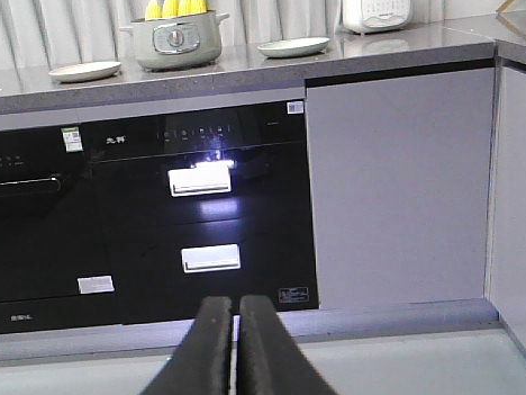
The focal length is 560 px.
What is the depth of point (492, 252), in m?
1.501
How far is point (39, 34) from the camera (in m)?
1.987
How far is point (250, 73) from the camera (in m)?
1.370
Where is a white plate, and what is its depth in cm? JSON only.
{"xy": [308, 44], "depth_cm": 144.5}
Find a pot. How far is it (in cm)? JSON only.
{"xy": [186, 41], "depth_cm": 144.0}
